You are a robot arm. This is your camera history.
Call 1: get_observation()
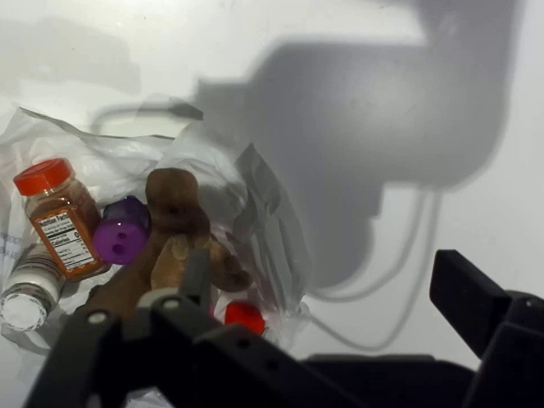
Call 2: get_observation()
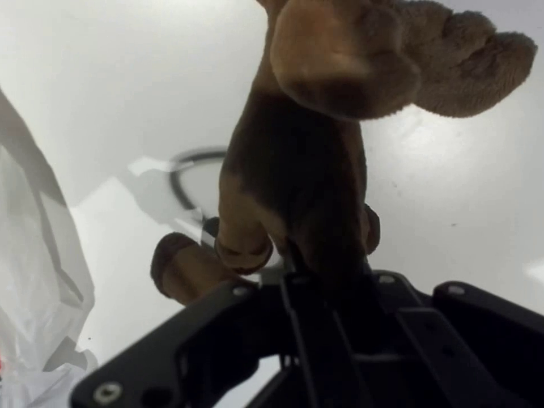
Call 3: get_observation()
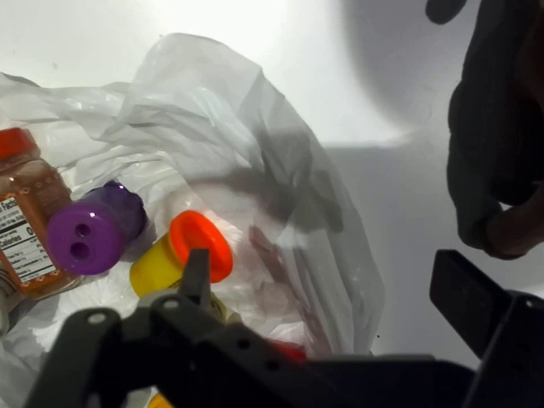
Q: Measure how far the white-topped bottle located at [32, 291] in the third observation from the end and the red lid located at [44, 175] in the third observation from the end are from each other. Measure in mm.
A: 95
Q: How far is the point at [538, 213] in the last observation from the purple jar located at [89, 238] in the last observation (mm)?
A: 247
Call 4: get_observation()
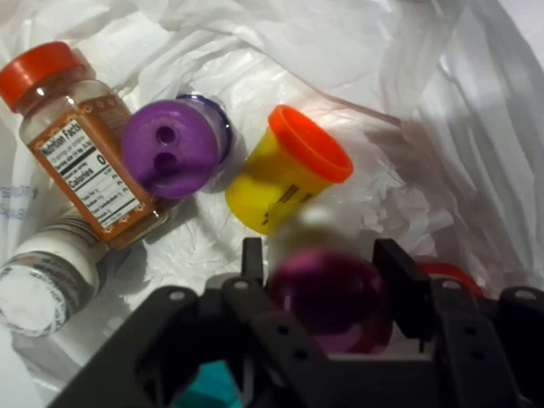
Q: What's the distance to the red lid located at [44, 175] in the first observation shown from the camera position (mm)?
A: 328
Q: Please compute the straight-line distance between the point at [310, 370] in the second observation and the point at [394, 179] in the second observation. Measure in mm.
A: 192
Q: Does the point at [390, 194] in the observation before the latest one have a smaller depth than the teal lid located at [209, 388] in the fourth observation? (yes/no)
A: no
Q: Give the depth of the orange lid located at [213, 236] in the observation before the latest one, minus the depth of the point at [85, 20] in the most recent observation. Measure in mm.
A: 70
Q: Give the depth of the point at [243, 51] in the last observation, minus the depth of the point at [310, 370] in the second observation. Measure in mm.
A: 131
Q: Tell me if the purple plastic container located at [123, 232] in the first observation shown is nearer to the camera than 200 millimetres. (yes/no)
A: no
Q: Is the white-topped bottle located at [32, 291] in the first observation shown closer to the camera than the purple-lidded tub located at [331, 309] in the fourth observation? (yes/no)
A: no
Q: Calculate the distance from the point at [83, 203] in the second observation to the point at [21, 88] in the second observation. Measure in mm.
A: 78
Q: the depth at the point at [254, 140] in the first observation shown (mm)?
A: 391
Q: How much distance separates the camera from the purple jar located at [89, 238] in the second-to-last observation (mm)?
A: 233
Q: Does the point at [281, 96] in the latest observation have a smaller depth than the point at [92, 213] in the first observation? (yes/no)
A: yes
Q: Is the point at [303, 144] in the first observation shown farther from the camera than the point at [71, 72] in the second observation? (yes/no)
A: yes
